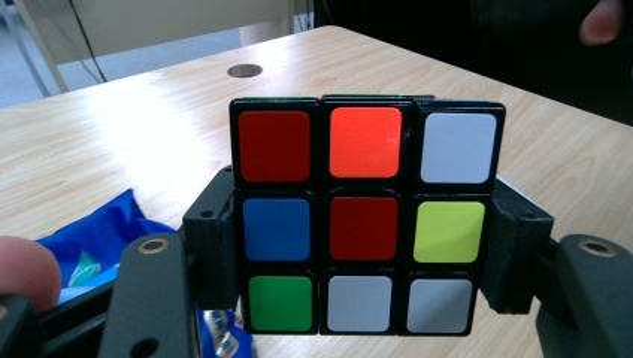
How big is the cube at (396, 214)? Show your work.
True size ≈ 5.9 cm
Endpoints: (236, 214), (488, 214)
Size in the image = 488 - 236 = 252 px
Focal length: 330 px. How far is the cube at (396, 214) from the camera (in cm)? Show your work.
Distance = focal length × true size / size in the image = 330 × 5.9 / 252 = 7.7 cm
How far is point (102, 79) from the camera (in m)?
1.37
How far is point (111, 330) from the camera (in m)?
0.05
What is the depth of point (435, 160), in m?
0.07
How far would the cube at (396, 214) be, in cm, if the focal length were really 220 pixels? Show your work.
Distance = focal length × true size / size in the image = 220 × 5.9 / 252 = 5.2 cm
